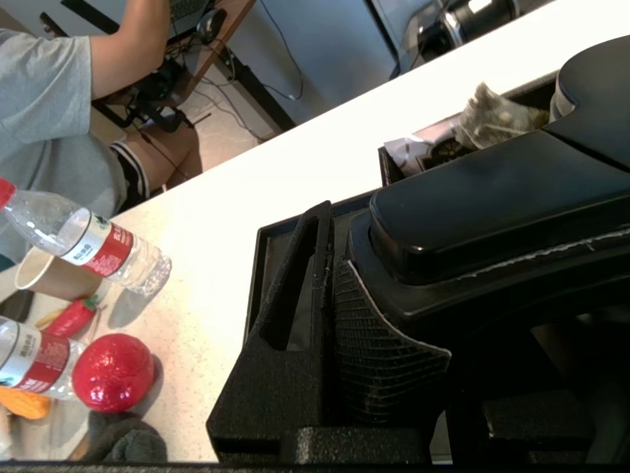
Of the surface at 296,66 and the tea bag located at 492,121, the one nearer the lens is the tea bag located at 492,121.
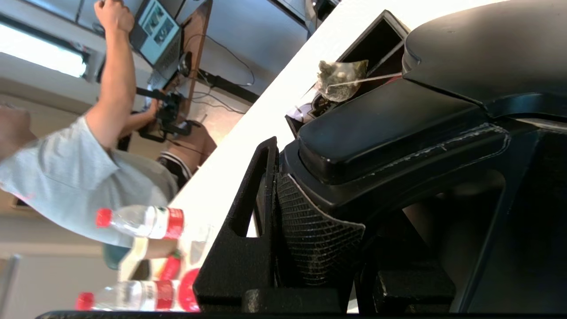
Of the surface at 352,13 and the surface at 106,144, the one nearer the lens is the surface at 352,13.
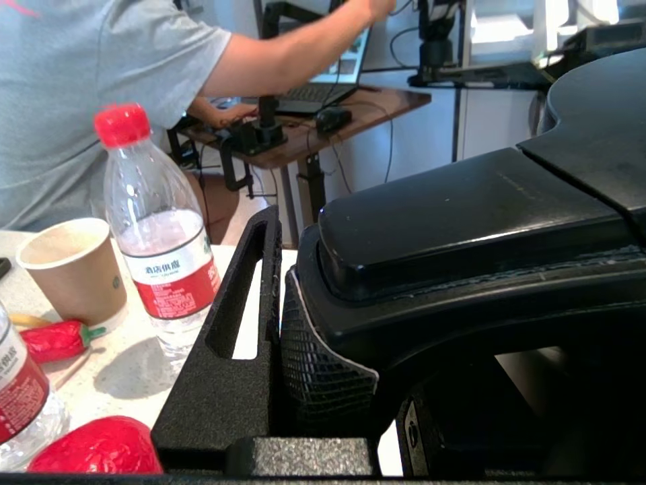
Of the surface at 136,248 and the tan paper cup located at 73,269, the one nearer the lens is the surface at 136,248.
